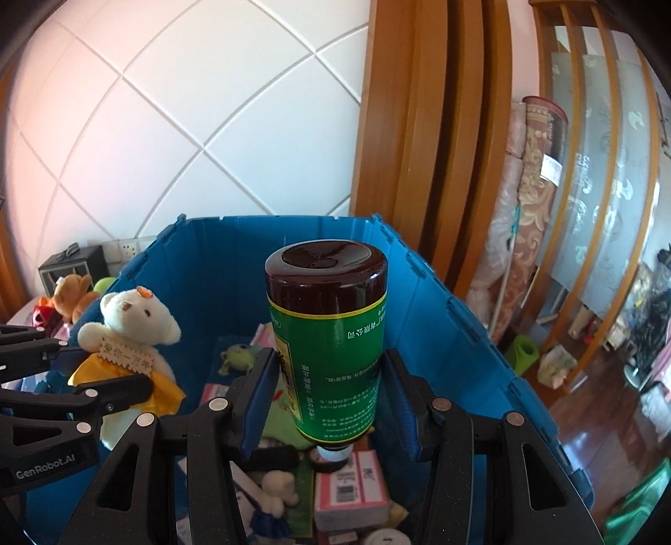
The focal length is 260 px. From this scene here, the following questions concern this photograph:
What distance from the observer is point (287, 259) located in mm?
103

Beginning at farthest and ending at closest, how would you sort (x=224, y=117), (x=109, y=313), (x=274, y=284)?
1. (x=224, y=117)
2. (x=109, y=313)
3. (x=274, y=284)

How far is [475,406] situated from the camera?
0.19 m

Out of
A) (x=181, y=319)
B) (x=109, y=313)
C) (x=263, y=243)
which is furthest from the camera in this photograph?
(x=263, y=243)

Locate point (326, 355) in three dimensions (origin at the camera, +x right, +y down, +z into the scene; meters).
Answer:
(-0.002, 0.026, 0.094)

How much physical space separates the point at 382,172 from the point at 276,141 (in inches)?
11.87

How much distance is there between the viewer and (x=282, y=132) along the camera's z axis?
616 mm

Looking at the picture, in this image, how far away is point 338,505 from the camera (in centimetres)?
21.5

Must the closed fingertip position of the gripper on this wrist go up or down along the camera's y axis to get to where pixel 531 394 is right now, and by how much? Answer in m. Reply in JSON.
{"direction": "down", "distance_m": 0.048}

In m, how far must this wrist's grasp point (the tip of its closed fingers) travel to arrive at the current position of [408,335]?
0.23

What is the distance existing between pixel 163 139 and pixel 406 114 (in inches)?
26.46

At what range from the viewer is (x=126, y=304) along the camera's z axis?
0.12 meters

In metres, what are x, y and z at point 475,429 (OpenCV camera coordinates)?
(0.047, 0.046, 0.064)

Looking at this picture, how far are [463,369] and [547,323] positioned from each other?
1.31 m

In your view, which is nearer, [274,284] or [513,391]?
[274,284]

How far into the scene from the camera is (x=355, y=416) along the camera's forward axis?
11.0 cm

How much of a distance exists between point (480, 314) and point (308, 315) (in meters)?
1.04

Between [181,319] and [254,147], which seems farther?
[254,147]

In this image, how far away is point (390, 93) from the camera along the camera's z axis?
1.691 feet

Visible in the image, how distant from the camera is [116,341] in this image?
0.381ft

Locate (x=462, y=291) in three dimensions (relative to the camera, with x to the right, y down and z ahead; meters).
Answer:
(0.492, 0.023, 0.875)

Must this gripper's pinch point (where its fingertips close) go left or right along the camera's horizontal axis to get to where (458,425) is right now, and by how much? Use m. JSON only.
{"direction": "right", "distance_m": 0.037}

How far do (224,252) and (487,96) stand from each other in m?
0.87

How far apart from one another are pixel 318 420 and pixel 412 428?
5.4 centimetres

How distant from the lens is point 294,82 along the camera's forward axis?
21.41 inches

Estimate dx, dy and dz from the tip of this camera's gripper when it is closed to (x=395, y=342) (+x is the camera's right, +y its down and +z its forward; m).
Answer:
(0.094, 0.046, 0.233)

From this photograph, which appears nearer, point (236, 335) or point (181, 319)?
point (181, 319)
